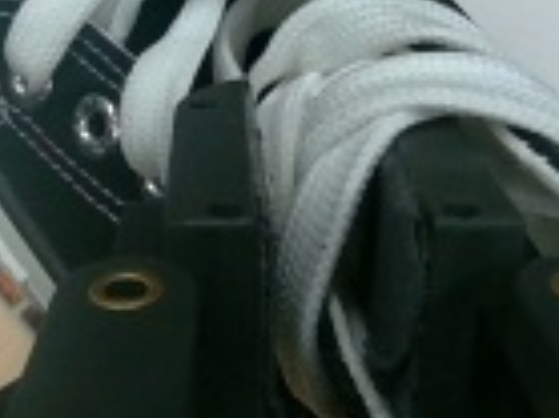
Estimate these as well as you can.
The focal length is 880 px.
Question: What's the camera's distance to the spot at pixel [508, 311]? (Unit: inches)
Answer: 3.2 inches

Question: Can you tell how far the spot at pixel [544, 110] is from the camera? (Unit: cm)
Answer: 10.2 centimeters

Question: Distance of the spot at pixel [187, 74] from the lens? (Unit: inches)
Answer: 4.9 inches

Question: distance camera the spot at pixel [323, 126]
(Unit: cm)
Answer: 10.2 centimeters

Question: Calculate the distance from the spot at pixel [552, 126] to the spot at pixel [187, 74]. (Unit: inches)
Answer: 2.0 inches

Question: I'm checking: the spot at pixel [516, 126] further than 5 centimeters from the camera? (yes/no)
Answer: yes

